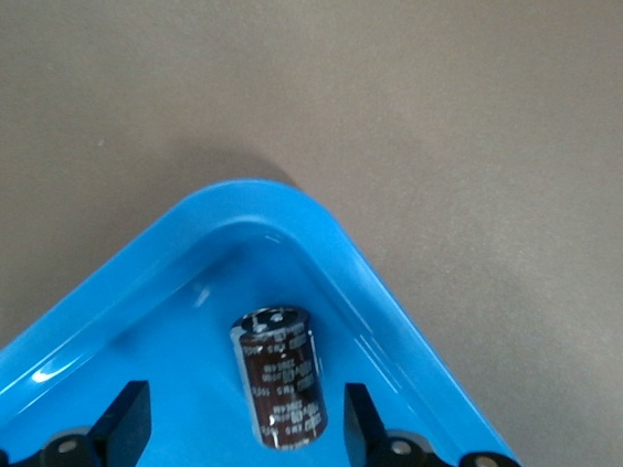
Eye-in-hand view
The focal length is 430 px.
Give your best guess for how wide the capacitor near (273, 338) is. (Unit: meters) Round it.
0.03 m
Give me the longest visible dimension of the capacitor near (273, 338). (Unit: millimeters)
52 mm
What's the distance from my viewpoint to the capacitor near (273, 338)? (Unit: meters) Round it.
0.15 m
